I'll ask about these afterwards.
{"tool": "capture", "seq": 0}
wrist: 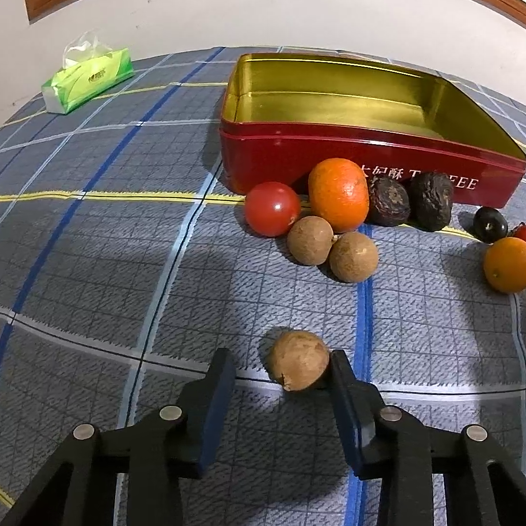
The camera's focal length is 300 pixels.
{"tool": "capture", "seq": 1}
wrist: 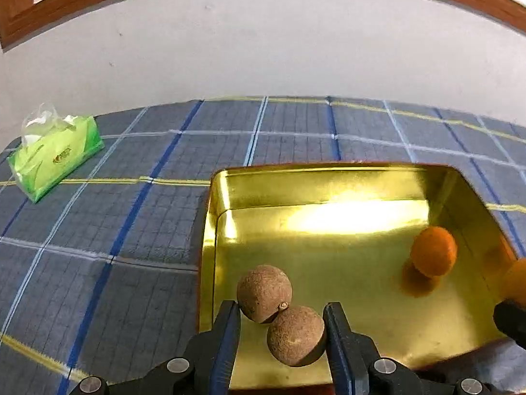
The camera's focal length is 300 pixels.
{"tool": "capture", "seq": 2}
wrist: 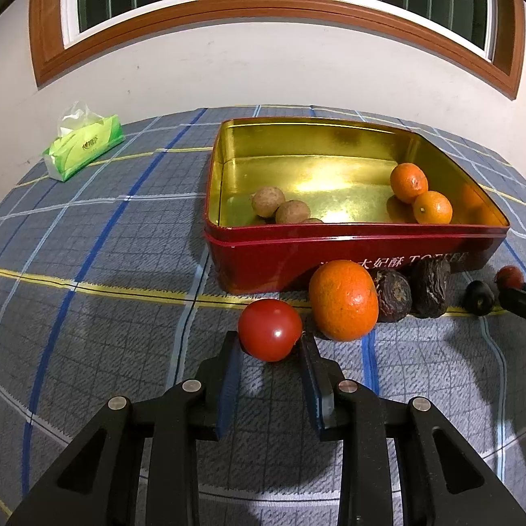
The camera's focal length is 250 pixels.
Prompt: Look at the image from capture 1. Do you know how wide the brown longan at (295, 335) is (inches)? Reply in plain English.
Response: I'd say 0.8 inches.

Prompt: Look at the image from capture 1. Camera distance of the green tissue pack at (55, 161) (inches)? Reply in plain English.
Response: The camera is 11.6 inches from the green tissue pack at (55, 161).

